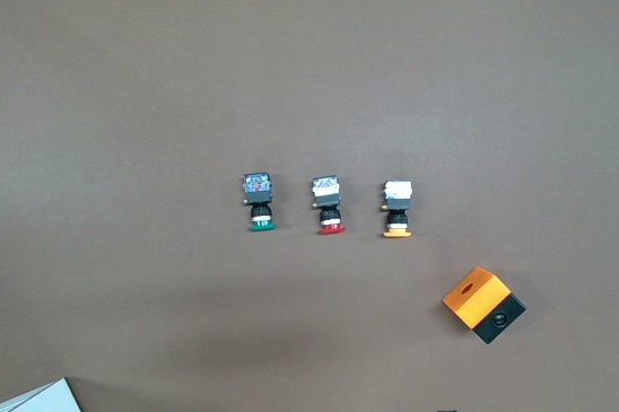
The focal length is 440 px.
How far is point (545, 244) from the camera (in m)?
0.635
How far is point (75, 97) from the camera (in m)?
0.608
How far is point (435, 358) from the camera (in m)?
0.662
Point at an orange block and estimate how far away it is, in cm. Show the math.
Position in the image: (481, 290)
Opposite edges: (457, 314), (496, 276)
Size in the image = √((496 − 457)² + (314 − 276)²) = 54 px
Real size ≈ 7.0 cm
Distance from the camera = focal length × real size / size in the image = 440 × 7.0 / 54 = 57.0 cm
